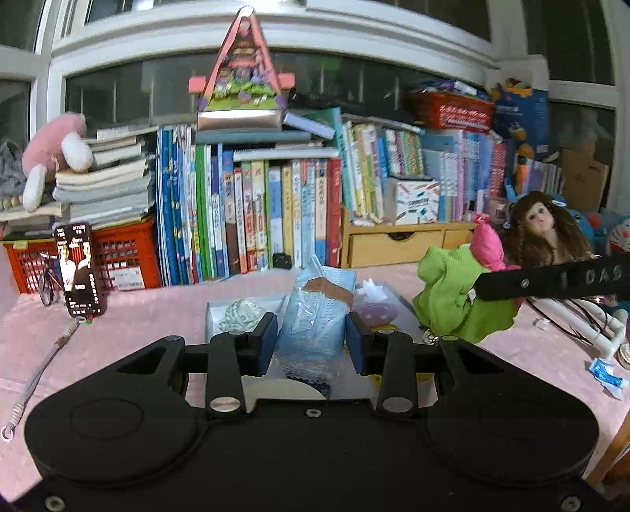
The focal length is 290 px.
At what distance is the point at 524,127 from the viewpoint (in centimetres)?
60.2

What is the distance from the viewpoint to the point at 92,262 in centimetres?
39.2

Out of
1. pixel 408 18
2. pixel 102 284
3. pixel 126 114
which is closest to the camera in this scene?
pixel 102 284

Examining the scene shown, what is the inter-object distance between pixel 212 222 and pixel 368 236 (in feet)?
1.01

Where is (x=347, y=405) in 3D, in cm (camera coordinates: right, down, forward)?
(0.8, 3.6, 6.1)

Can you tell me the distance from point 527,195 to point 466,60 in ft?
1.62

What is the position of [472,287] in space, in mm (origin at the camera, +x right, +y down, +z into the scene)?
(104, 25, 171)

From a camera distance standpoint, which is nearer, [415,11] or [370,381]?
[370,381]

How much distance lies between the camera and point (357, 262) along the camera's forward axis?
60.8 cm

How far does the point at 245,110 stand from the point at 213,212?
20.7cm

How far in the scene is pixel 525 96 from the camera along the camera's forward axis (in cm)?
55.1

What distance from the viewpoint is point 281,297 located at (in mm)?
453

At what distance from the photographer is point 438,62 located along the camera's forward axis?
67.0 centimetres

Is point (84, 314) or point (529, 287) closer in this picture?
point (529, 287)

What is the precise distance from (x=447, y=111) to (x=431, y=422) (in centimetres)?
73.6

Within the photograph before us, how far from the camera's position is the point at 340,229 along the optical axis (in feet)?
1.95

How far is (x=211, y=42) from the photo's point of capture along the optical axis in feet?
1.76

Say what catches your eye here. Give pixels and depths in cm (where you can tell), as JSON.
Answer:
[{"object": "phone-like card", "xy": [79, 270], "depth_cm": 38.2}, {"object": "white box", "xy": [214, 315], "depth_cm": 41.8}, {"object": "doll", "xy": [540, 232], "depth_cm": 46.7}, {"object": "cord", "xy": [39, 370]}]
